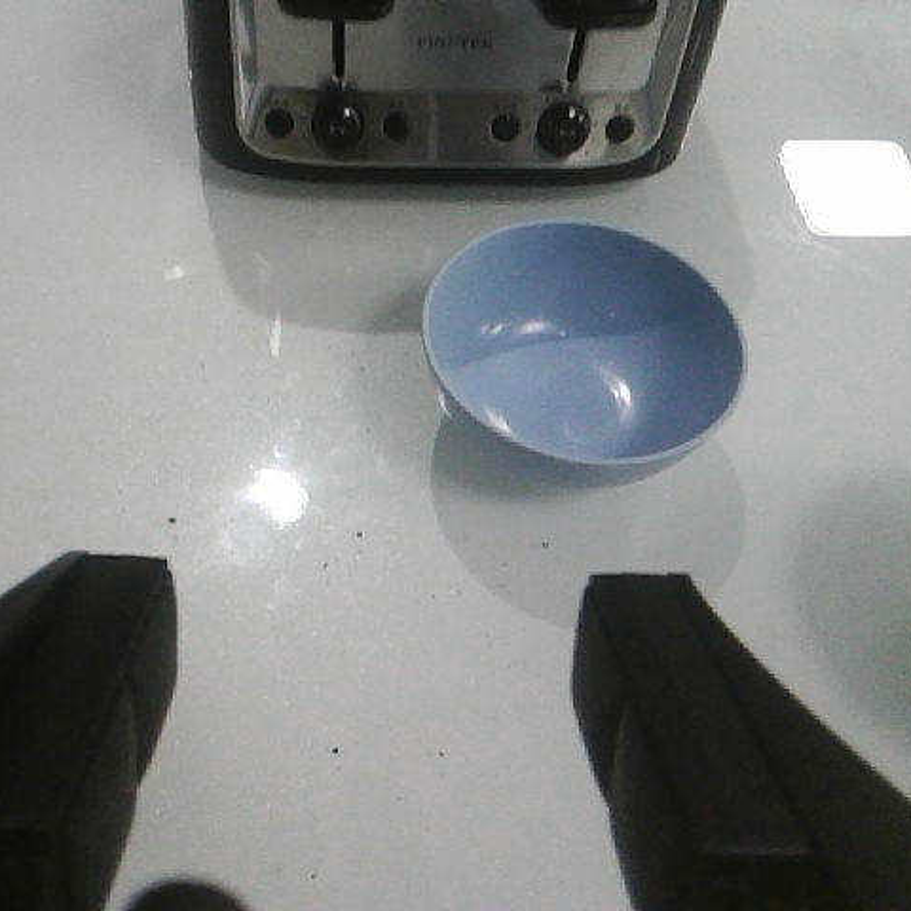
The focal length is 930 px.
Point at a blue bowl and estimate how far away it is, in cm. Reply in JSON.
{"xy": [572, 336], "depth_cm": 44.5}
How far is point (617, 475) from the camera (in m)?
0.360
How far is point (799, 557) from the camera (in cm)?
39.2
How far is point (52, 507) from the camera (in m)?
0.389
